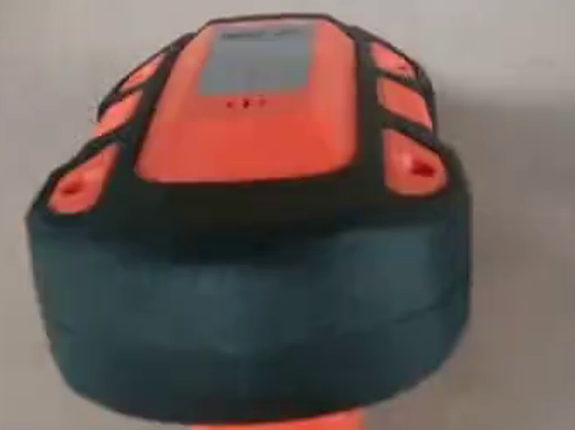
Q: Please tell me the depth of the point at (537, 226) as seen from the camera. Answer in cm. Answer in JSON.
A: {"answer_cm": 23.9}
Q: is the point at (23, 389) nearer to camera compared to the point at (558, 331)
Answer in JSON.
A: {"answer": false}
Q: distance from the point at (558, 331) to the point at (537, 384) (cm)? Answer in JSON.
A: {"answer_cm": 2.5}
